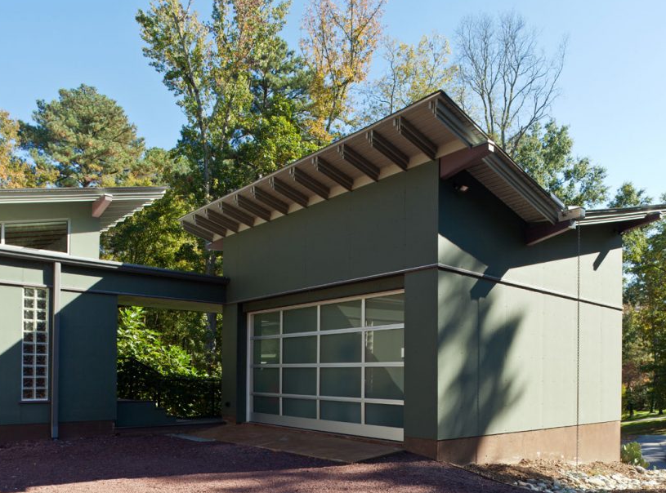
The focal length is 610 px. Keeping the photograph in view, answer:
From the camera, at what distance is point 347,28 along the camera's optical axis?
24.8m

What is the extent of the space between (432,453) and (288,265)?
479 centimetres

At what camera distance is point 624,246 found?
28.8 m

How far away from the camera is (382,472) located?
25.1 feet

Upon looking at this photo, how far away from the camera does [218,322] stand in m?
23.7

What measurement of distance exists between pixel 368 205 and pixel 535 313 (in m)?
3.43

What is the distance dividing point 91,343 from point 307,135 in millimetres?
16675

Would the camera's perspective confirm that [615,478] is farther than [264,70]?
No

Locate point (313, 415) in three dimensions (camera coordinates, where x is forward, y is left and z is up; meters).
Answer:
(11.19, 0.36, -3.07)

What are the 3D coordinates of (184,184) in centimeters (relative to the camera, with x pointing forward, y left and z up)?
(2319, 561, 233)

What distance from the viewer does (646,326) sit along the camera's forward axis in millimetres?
28436

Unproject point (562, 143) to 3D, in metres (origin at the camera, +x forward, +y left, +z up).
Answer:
(29.31, -10.97, 4.94)

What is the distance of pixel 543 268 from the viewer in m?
10.8

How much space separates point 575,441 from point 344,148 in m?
6.79

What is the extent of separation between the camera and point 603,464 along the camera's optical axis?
1137 centimetres

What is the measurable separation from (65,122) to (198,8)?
15332 mm

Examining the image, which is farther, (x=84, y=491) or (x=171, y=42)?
(x=171, y=42)

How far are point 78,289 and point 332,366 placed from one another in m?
4.92

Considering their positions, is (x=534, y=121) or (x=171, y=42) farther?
(x=534, y=121)

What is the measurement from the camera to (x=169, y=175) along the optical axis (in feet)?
80.0

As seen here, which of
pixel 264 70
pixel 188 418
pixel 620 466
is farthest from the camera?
pixel 264 70

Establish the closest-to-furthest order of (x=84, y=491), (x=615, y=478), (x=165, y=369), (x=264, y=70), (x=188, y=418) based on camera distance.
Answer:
(x=84, y=491)
(x=615, y=478)
(x=188, y=418)
(x=165, y=369)
(x=264, y=70)

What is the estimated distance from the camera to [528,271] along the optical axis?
34.5ft
